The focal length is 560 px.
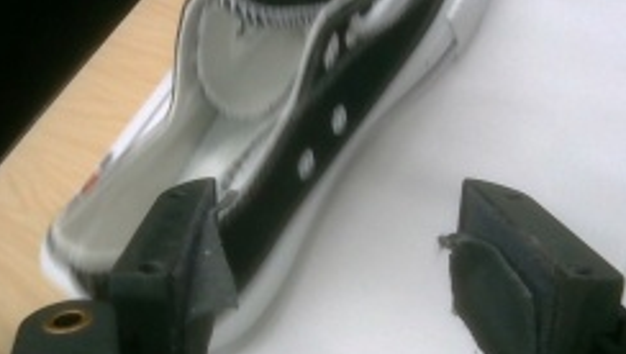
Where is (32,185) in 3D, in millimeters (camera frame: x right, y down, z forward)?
(-282, 9, 544)

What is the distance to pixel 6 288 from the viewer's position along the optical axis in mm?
494

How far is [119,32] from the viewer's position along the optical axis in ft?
2.00

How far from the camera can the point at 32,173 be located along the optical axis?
553mm

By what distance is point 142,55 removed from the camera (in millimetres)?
579

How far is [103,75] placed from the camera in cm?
58.5

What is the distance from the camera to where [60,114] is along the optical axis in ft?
1.90

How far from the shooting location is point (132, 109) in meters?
0.55

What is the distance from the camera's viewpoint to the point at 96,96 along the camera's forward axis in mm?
574

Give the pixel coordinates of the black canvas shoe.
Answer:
[309, 67]
